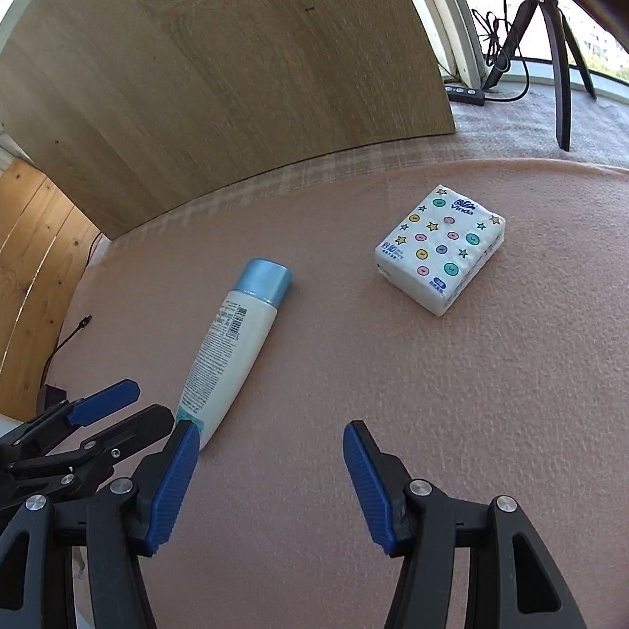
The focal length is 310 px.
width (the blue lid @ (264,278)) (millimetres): 34
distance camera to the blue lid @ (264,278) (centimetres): 20.8
